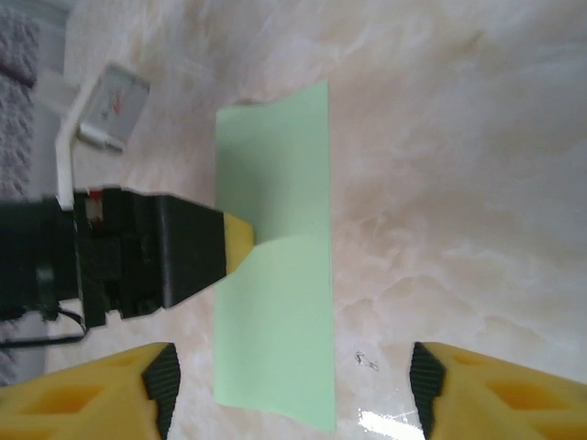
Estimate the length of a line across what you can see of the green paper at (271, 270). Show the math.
Actual size ≈ 19.8 cm
Edges: (268, 105), (275, 412)
Apparent size = sqrt((275 - 268)^2 + (412 - 105)^2) = 307 px
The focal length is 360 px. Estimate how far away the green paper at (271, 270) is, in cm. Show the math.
Distance from the camera = focal length * actual size / apparent size = 360 * 19.8 / 307 = 23.2 cm
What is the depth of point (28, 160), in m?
0.669
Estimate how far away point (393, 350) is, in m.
0.169
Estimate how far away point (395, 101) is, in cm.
17.6
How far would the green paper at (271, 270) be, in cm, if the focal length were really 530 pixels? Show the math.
Distance from the camera = focal length * actual size / apparent size = 530 * 19.8 / 307 = 34.2 cm
